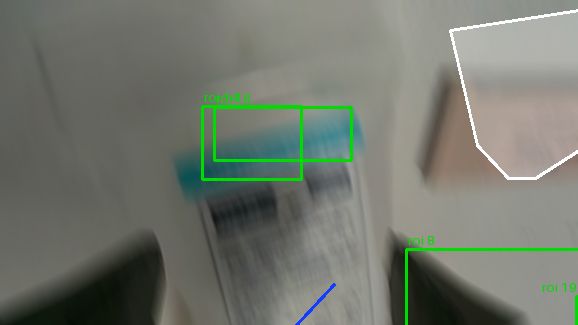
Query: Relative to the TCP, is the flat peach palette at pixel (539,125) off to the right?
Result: Yes.
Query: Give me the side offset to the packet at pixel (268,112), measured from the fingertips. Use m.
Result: Left by 0.003m.
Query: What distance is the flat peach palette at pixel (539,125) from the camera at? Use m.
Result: About 0.231m.
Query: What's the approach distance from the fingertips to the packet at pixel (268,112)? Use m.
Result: About 0.046m.
